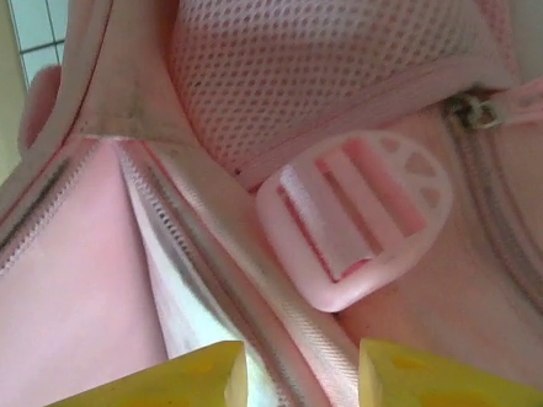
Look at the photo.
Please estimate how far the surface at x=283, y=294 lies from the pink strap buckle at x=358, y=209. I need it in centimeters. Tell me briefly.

2.5 centimetres

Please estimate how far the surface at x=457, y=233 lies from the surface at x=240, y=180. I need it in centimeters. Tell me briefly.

6.0 centimetres

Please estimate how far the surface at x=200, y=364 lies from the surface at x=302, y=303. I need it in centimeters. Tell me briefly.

3.3 centimetres

